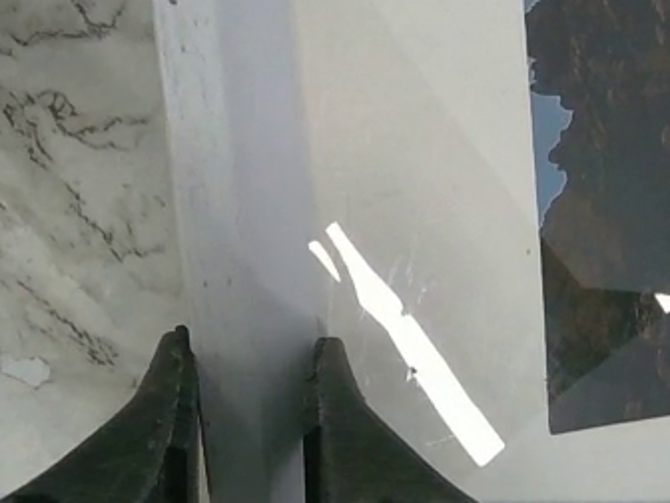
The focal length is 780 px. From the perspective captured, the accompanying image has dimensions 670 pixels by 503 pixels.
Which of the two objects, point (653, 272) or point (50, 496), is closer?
point (50, 496)

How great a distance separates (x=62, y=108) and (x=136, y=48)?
0.077 ft

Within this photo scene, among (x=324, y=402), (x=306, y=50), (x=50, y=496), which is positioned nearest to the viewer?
(x=50, y=496)

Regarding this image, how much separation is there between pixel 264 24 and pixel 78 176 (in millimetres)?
59

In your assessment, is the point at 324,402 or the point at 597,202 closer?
the point at 324,402

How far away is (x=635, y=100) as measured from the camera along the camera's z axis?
0.613ft

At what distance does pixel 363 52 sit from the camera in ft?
0.60

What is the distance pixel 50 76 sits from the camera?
189 mm

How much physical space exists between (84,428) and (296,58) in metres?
0.11

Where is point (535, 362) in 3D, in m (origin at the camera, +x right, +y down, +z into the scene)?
(0.048, 0.027, 0.192)

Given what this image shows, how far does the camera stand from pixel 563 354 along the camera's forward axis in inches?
7.54

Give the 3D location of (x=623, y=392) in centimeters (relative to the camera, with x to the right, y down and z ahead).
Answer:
(7.0, 3.4, 19.4)

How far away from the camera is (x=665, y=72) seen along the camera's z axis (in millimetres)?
187

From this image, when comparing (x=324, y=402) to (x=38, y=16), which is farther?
(x=38, y=16)

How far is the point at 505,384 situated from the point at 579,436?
0.02 m

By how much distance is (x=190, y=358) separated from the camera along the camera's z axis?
0.431 feet

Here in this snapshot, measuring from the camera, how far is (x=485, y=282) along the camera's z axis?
0.19 m

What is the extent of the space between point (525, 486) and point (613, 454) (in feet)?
0.08

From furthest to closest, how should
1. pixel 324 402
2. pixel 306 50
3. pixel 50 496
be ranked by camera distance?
1. pixel 306 50
2. pixel 324 402
3. pixel 50 496

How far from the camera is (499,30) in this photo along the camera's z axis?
7.20 inches

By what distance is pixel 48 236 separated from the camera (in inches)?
7.59

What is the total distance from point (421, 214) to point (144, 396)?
0.313 feet

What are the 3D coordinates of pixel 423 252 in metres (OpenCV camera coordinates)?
(0.021, 0.000, 0.188)
